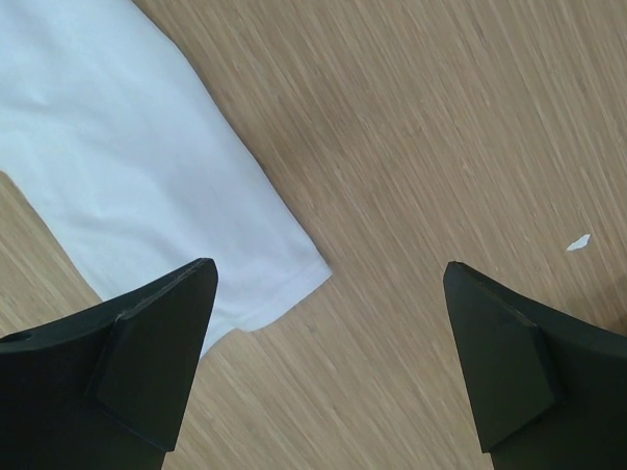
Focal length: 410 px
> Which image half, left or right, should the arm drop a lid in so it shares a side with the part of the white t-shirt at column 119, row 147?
Left
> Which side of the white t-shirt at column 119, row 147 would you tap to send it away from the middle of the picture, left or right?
Right
